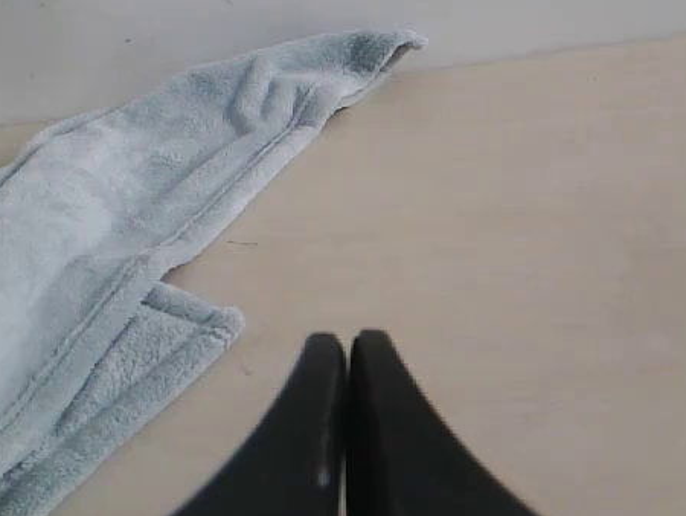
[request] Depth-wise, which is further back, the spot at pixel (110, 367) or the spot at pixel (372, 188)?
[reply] the spot at pixel (372, 188)
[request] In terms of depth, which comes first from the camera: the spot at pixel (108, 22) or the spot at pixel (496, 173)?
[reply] the spot at pixel (496, 173)
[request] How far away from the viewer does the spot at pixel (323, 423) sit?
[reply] 9.0 cm
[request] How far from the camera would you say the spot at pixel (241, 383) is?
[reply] 38.8 cm
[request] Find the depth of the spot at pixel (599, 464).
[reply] 31.8 cm
